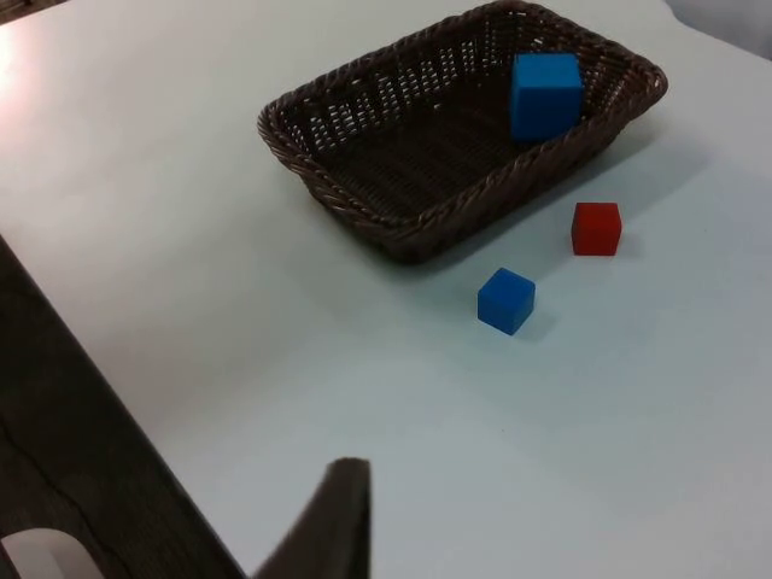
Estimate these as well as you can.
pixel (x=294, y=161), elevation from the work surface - 0.064 m
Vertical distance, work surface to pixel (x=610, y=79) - 0.047 m
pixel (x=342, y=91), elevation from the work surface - 0.057 m
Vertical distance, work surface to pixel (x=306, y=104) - 0.060 m
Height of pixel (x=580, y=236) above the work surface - 0.016 m
